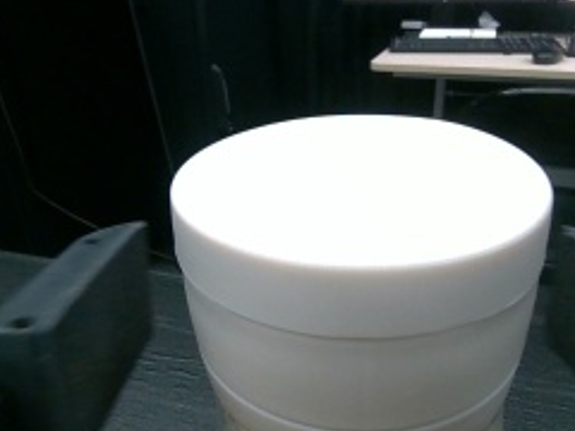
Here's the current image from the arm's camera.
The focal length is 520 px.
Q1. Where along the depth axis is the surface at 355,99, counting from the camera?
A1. about 2.26 m

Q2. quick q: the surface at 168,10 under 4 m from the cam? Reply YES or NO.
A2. YES

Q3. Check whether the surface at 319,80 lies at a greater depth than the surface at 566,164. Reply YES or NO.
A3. YES

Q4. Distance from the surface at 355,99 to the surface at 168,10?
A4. about 0.95 m

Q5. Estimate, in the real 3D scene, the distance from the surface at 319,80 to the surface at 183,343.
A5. about 2.12 m

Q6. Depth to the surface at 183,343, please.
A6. about 0.27 m

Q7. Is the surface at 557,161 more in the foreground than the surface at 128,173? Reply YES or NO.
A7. YES

